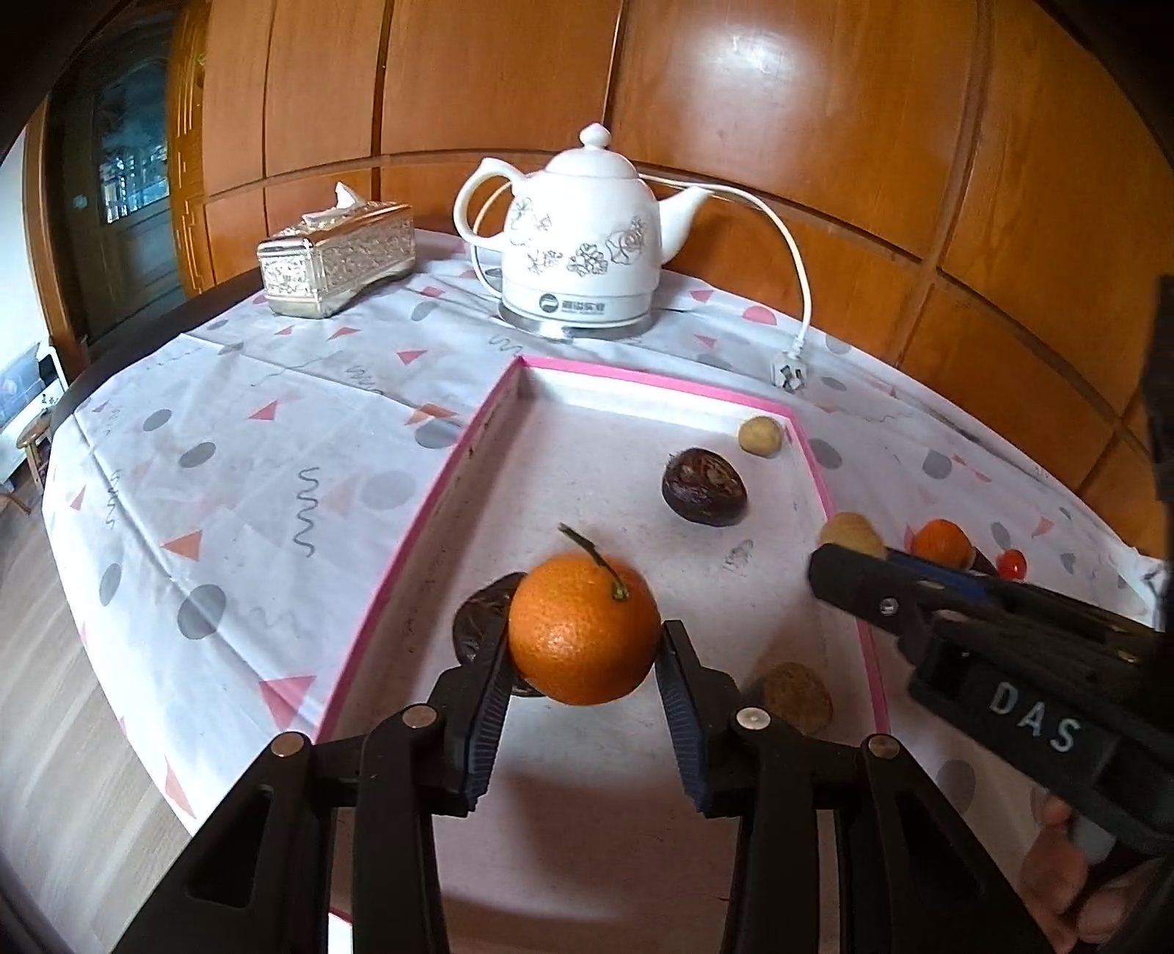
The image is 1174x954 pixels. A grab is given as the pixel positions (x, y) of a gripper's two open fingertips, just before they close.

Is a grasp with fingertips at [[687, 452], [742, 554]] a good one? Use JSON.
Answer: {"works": true}

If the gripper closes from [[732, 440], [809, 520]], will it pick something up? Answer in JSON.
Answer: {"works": false, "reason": "misses"}

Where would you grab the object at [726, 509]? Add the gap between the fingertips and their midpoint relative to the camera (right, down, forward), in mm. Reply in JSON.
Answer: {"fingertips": [[642, 477], [759, 522]], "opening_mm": 66, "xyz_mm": [62, -6, 230]}

